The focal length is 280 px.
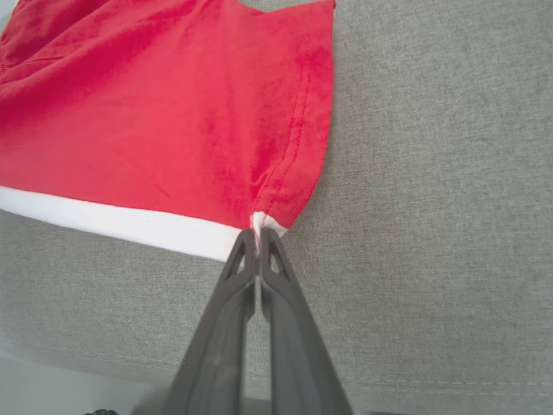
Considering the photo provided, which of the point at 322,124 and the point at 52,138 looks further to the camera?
the point at 52,138

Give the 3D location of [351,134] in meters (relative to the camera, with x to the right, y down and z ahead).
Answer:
(0.037, -0.037, 0.143)

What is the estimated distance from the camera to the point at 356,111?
0.474 feet

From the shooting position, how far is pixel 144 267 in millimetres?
167

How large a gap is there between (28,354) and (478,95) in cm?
33.2

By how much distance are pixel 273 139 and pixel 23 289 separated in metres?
0.22

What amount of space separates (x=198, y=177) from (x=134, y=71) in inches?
3.82

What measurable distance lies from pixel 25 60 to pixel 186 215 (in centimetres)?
21.4

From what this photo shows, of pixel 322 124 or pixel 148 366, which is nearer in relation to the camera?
pixel 322 124

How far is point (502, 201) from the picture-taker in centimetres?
12.0

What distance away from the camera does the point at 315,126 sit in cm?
14.4

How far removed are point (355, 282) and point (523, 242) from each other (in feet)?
0.23

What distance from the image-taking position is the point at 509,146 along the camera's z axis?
0.405ft

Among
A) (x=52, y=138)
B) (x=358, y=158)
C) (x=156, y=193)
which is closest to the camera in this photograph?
(x=358, y=158)

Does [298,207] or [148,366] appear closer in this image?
[298,207]

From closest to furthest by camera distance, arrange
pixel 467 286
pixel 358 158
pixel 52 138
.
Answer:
pixel 467 286 < pixel 358 158 < pixel 52 138

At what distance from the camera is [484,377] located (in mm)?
111

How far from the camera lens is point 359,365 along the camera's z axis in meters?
0.12

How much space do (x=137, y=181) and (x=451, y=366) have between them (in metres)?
0.18

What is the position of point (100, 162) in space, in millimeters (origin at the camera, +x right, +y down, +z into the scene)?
(-110, -28, 170)

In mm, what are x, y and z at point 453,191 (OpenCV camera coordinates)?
(78, -7, 125)

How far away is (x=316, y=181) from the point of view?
5.49 inches

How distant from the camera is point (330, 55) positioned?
5.89 inches
